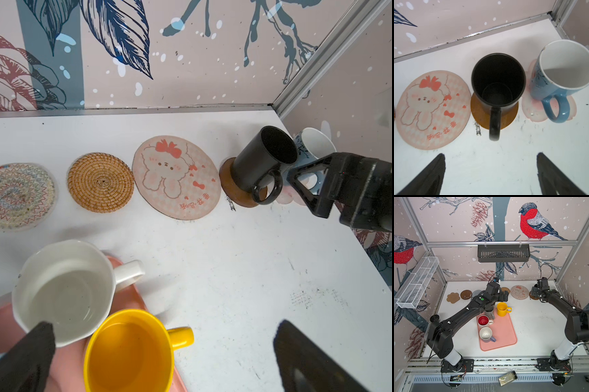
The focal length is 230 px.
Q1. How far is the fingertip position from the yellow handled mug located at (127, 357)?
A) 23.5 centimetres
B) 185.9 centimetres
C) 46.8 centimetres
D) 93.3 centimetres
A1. A

